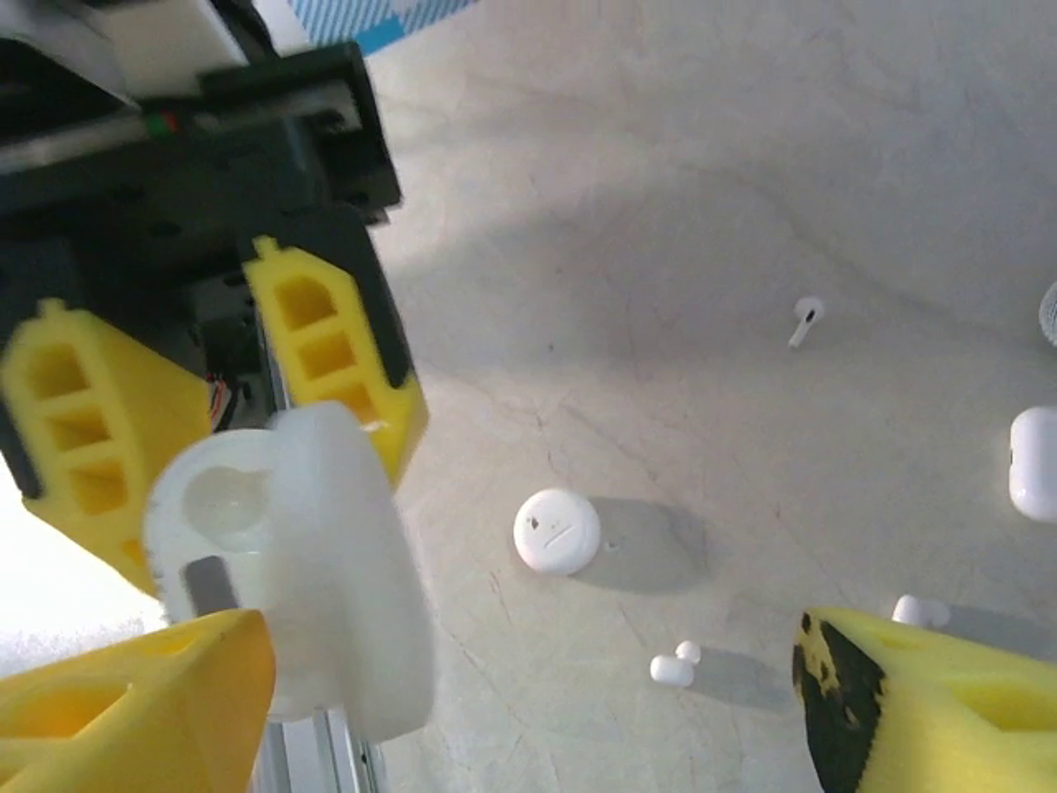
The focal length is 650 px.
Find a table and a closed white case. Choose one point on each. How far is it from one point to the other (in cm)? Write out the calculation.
Table: at (562, 711), depth ≈ 34.2 cm
Closed white case: at (1036, 465), depth ≈ 31.2 cm
Difference across the image ≈ 26.5 cm
Depth difference = 34.2 − 31.2 = 3.0 cm
Total distance = √(difference across the image² + depth difference²) = √(26.5² + 3.0²) = 26.7 cm
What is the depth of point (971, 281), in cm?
37.6
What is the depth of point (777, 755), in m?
0.309
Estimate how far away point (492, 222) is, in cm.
48.8
